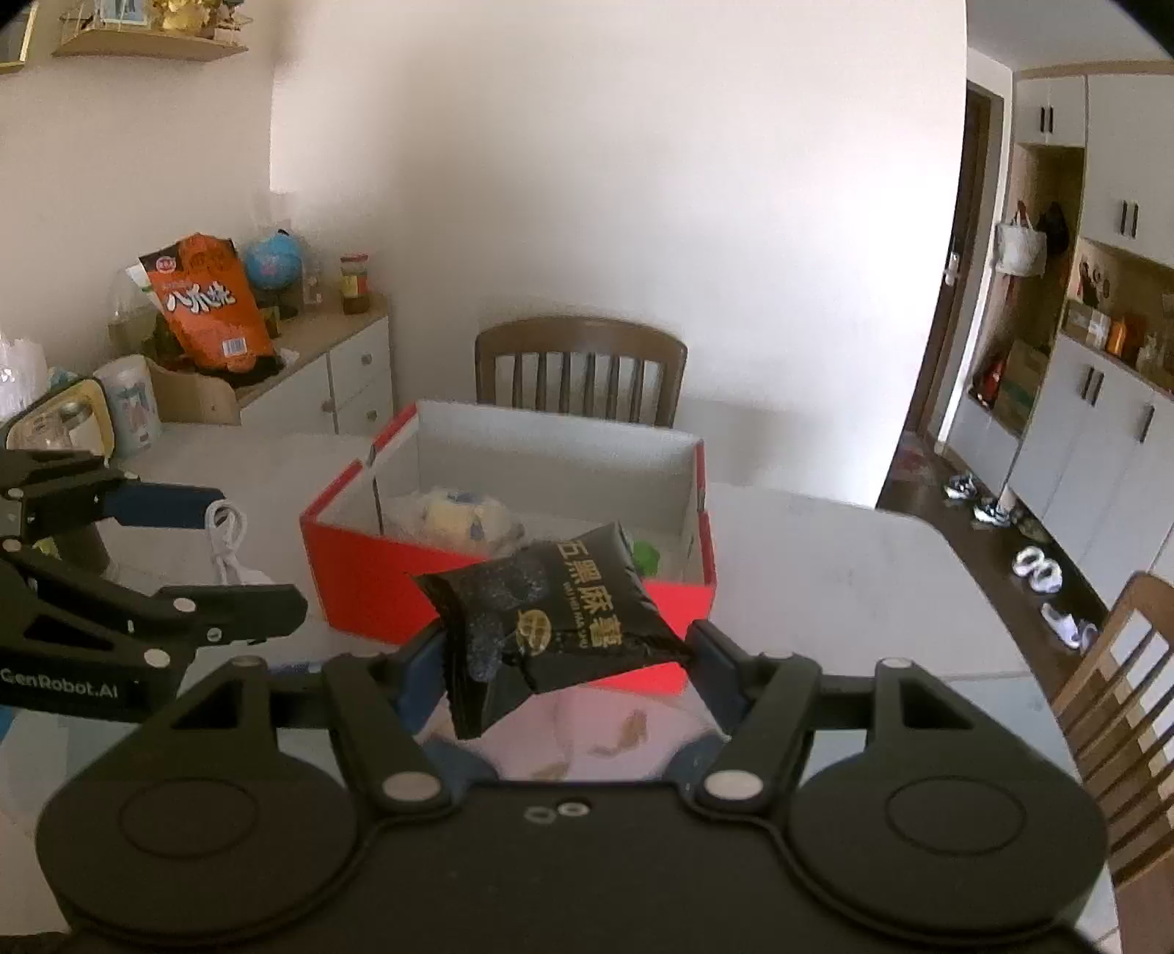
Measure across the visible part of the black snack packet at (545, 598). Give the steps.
Physical size ≈ 3.8 cm
Edge pixels: (530, 545), (570, 685)
Size in the image = √((570 − 530)² + (685 − 545)²) = 146 px
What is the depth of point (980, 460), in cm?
227.7
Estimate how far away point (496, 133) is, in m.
0.97
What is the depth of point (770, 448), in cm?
130.1
